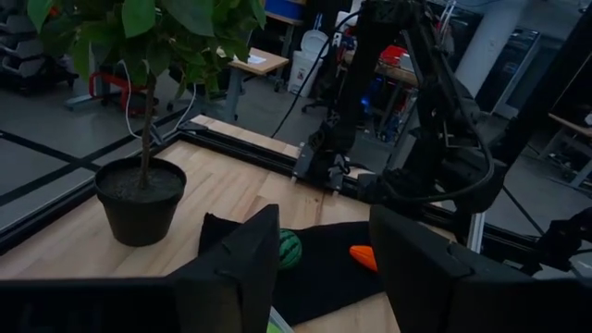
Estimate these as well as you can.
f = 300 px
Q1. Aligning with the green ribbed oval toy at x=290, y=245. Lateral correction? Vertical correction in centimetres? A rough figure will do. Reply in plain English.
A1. About 2 cm to the left and 21 cm down.

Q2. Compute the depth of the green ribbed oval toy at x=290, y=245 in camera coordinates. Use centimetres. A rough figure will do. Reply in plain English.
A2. It's about 46 cm away.

